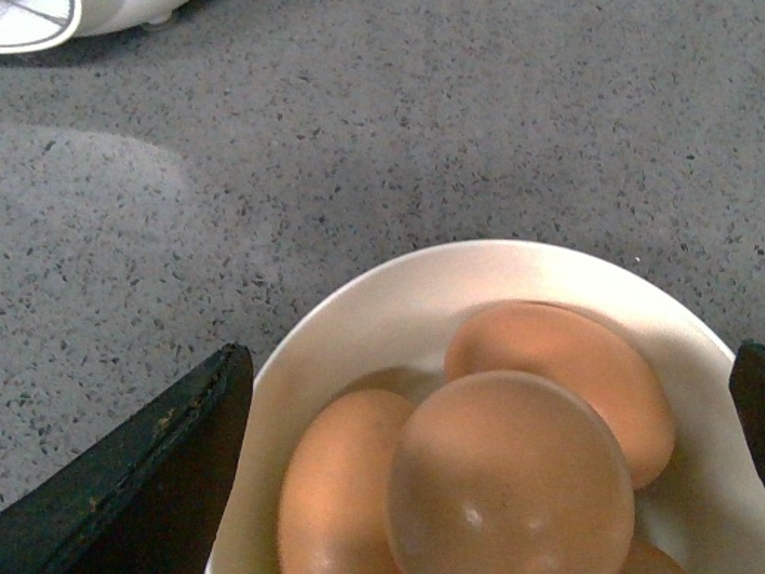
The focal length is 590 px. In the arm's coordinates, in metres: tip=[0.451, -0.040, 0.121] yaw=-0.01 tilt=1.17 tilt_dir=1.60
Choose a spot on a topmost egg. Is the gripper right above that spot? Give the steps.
Topmost egg: at (509, 480)
Where the gripper would land: (479, 368)
Gap right in the image ≈ 0.004 m
Gap up in the image ≈ -0.019 m
Image right, in the arm's axes = (cos(yaw), sin(yaw)) = (cos(-0.01), sin(-0.01)) = (1.000, -0.010)
Image up, in the arm's axes = (-sin(yaw), cos(yaw)) = (0.010, 1.000)
Move = gap right * image right + gap up * image up = 0.004 * (1.000, -0.010) + (-0.019) * (0.010, 1.000) = (0.004, -0.019) m
Goal = tip + move = (0.451, -0.040) + (0.004, -0.019) = (0.455, -0.059) m
Length of the move = sqrt(0.004^2 + (-0.019)^2) = 0.019 m
Lined up (within 0.02 m)? 0.019 < 0.02, so yes
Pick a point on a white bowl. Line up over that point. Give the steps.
White bowl: at (401, 298)
Where the gripper would land: (479, 368)
Gap right in the image ≈ -0.018 m
Gap up in the image ≈ 0.032 m
Image right, in the arm's axes = (cos(yaw), sin(yaw)) = (cos(-0.01), sin(-0.01)) = (1.000, -0.010)
Image up, in the arm's axes = (-sin(yaw), cos(yaw)) = (0.010, 1.000)
Move = gap right * image right + gap up * image up = -0.018 * (1.000, -0.010) + 0.032 * (0.010, 1.000) = (-0.018, 0.032) m
Goal = tip + move = (0.451, -0.040) + (-0.018, 0.032) = (0.433, -0.008) m
Length of the move = sqrt((-0.018)^2 + 0.032^2) = 0.037 m
Lined up to begin with (within 0.02 m)? 0.037 >= 0.02, so no
